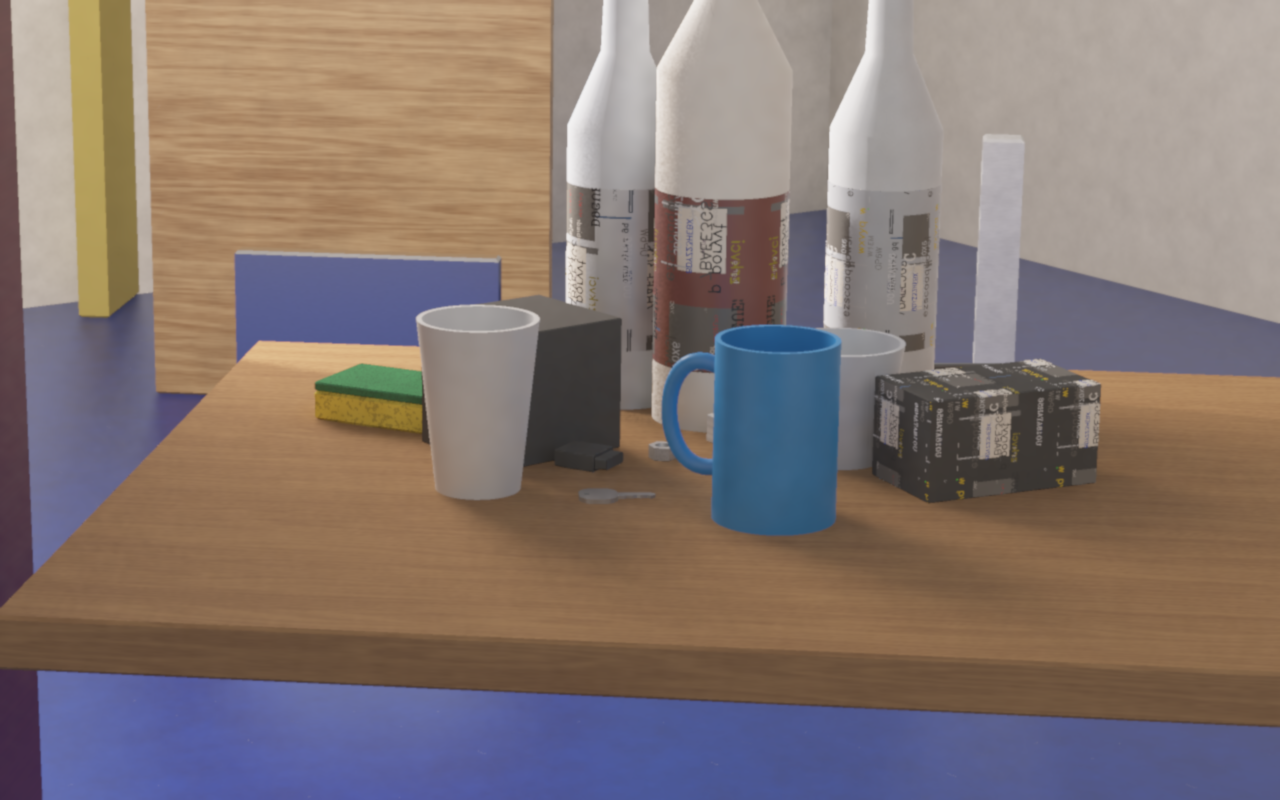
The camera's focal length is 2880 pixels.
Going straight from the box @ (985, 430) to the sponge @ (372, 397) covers 0.41 m.
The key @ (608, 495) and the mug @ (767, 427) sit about 0.13 m from each other.
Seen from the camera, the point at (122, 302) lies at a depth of 5.08 m.
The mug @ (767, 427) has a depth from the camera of 1.65 m.
